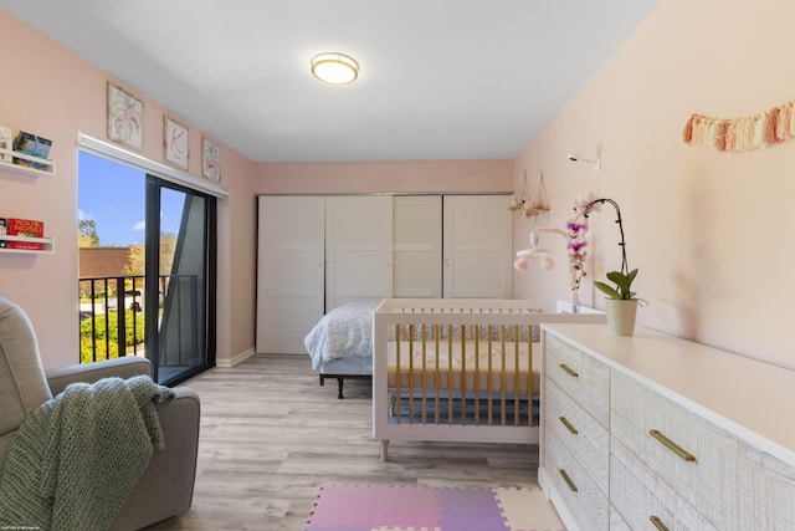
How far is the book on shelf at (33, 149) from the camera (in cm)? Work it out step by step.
Opposite edges: (12, 143), (50, 152)
True span ≈ 18.8 cm
Span in the image = √((50 - 12)² + (152 - 143)²) = 39 px
Focal length ≈ 360 px
Depth = focal length × true span / span in the image = 360 × 18.8 / 39 = 173.5 cm
